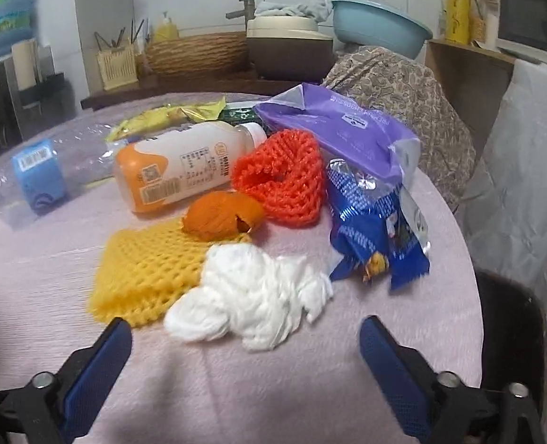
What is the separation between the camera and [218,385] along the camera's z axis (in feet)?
0.420

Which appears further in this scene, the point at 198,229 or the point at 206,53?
the point at 206,53

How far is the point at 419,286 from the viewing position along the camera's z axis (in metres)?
0.181

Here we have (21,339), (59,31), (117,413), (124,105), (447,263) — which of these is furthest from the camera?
(59,31)

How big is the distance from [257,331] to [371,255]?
0.240ft

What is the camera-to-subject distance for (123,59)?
83.8cm

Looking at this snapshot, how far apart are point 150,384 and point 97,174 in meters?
0.266

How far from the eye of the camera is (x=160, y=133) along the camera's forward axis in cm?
22.9

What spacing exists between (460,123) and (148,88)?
0.986 metres

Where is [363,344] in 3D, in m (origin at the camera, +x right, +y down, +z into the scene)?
(0.039, 0.051, 0.112)

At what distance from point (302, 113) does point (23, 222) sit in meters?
0.321

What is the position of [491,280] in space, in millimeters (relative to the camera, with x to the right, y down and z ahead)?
(379, 93, 389)

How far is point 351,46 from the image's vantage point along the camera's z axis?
0.779 m

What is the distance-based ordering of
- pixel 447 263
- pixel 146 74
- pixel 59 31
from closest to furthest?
1. pixel 447 263
2. pixel 59 31
3. pixel 146 74

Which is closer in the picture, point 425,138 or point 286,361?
point 286,361

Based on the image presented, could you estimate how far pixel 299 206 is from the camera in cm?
21.3

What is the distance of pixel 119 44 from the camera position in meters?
0.808

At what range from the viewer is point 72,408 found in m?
0.053

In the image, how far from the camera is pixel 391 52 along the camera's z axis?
654mm

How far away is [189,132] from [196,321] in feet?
0.530

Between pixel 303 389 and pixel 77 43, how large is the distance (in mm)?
1148

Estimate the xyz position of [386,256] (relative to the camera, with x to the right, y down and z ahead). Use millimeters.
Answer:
(67, 20, 164)

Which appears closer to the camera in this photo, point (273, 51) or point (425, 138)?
point (273, 51)
